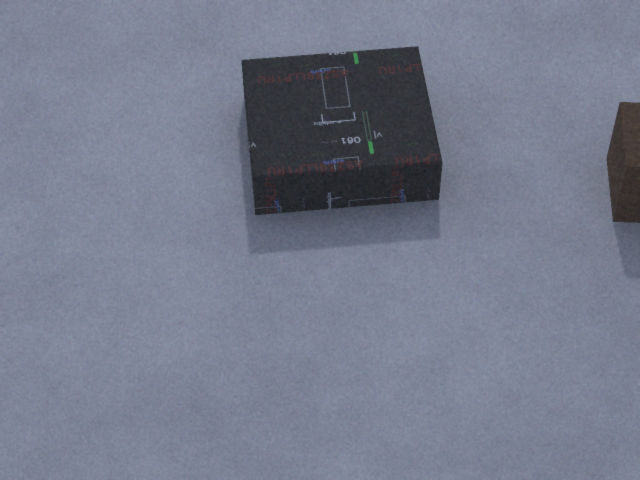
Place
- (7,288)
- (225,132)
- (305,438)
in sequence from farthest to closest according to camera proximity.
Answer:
(225,132) → (7,288) → (305,438)

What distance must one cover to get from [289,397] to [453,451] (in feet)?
0.234

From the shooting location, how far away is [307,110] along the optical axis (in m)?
0.634

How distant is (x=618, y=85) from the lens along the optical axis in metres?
0.681

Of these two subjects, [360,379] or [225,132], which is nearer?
[360,379]

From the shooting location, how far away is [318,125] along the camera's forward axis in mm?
628

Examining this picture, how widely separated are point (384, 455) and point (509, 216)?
138 millimetres

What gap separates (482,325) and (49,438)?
18.8 centimetres

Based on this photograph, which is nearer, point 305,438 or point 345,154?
point 305,438

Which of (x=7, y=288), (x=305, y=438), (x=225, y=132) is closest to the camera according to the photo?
(x=305, y=438)

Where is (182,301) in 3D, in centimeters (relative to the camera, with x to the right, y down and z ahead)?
(-6.0, 2.7, 60.2)

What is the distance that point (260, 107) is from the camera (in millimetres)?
636

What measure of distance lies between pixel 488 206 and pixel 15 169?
0.731 feet

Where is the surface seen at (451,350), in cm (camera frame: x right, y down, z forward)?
(5.6, 4.7, 58.5)

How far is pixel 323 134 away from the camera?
2.050ft

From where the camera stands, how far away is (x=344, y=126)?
628mm

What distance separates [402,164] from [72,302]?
0.158 m

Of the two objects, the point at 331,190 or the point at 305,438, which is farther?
the point at 331,190

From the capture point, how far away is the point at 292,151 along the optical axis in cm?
61.9

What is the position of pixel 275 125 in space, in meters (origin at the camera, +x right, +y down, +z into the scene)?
(-0.020, -0.052, 0.629)

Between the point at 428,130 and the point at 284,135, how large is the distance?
66mm

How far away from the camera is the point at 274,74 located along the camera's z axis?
0.649 meters

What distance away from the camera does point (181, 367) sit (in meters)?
0.581
